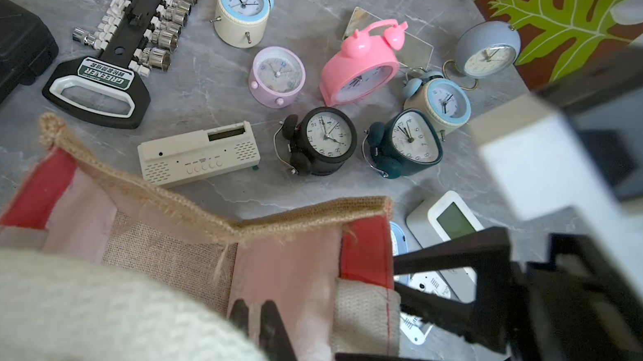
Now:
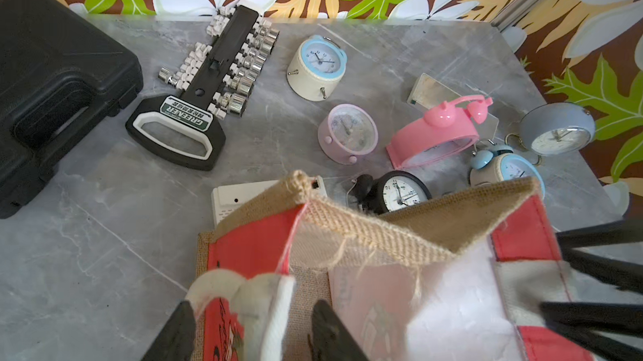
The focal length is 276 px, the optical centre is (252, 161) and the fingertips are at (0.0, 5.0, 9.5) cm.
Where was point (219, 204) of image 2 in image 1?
[144, 159]
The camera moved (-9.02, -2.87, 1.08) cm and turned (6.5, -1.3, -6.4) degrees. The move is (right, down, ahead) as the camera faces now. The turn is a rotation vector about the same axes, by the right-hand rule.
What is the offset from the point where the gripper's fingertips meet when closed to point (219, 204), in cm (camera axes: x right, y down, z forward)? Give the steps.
In image 1: (144, 159)
Lens distortion: small
Without the rotation = (144, 159) rotated by (-6.5, 1.3, 6.4) degrees = (150, 179)
Parallax in x = 150 − 219 = -69 px
Pixels from centre = 150 − 252 = -102 px
Depth = (focal length × move right − pixels from centre × move ahead) ÷ parallax = (276 × (-9.02) − (-102) × 1.08) ÷ (-69) = (-2489.52 − (-110.16)) ÷ (-69) = -2379.36 ÷ (-69) = 34.5 cm
Right of the camera ≈ -4.1 cm
Down from the camera ≈ 5.0 cm
Offset = (right, down, depth) − fingertips = (-4.1, 5.0, 34.5) − (0.0, 5.0, 9.5) = (-4.1, 0.0, 25.0) cm
If I closed now, would that point be between the fingertips? no
